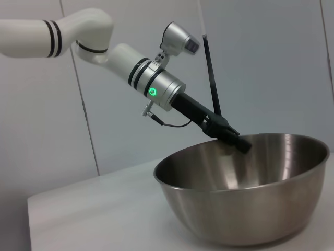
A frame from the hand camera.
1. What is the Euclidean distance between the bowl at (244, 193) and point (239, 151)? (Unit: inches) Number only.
7.2
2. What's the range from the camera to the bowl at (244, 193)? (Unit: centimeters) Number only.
33.7
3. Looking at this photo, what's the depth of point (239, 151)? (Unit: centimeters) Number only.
51.4
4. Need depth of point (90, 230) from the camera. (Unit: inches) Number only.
20.2
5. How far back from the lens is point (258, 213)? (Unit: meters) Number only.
0.345
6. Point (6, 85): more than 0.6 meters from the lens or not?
yes
